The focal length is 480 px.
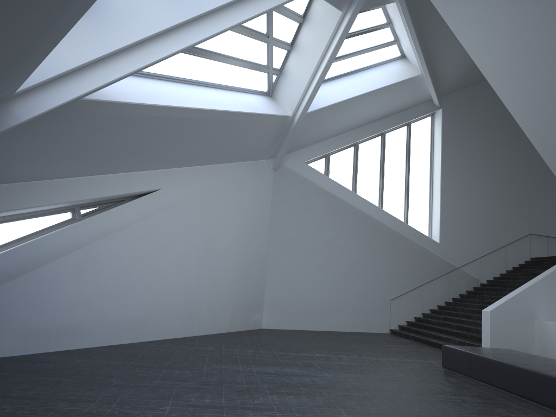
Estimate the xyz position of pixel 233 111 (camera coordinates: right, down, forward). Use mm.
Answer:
(-1170, -2532, 12577)

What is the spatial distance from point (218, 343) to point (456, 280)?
39.9ft

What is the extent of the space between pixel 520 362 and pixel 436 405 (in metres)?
1.91

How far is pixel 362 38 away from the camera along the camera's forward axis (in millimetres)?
16348

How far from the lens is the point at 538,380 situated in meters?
6.82

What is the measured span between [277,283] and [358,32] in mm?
8916

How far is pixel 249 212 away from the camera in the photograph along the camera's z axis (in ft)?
51.8

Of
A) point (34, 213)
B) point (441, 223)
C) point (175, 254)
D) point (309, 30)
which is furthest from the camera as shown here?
point (441, 223)

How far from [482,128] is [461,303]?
8.24 m

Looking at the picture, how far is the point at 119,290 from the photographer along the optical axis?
10.5 m

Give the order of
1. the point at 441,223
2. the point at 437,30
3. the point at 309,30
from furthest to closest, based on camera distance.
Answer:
1. the point at 441,223
2. the point at 437,30
3. the point at 309,30

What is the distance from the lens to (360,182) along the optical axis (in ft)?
64.1

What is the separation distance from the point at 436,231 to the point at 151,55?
50.0 ft

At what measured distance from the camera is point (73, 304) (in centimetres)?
932

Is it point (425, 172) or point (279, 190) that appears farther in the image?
point (425, 172)

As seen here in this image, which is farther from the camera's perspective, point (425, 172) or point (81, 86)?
point (425, 172)

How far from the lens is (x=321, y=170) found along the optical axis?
62.0 feet

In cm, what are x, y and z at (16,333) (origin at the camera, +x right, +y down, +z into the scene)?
(-448, 214, 824)

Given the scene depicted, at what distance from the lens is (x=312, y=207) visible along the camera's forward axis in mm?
17860

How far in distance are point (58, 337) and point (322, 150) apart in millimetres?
11903

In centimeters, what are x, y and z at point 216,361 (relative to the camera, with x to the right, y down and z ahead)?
(-117, 290, 911)

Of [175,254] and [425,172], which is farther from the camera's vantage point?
[425,172]

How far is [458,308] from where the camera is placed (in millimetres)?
17753
